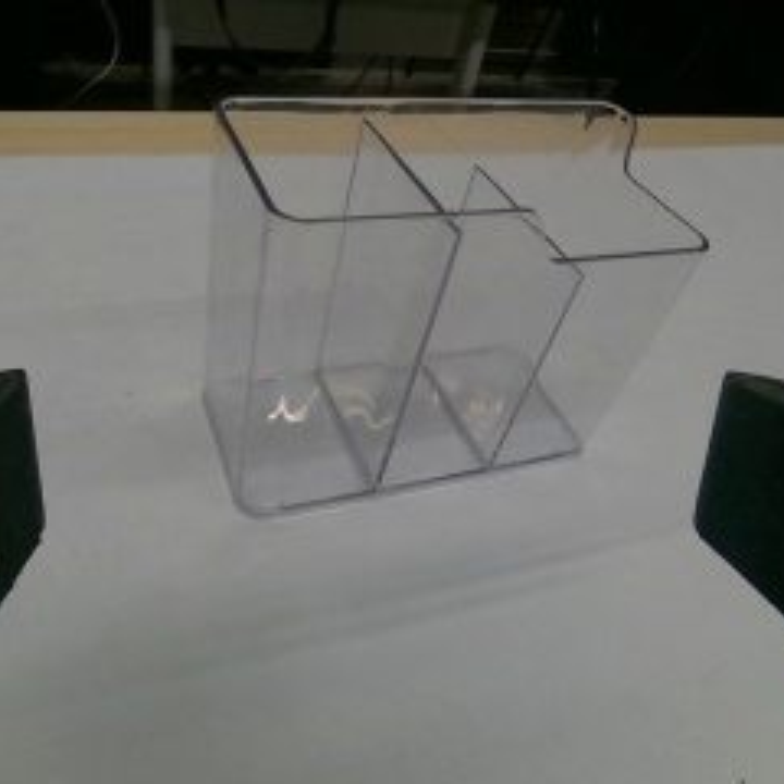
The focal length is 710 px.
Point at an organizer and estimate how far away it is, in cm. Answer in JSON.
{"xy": [452, 266], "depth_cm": 17.0}
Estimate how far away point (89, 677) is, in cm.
17.7
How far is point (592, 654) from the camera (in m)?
0.20
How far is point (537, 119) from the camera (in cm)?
21.9
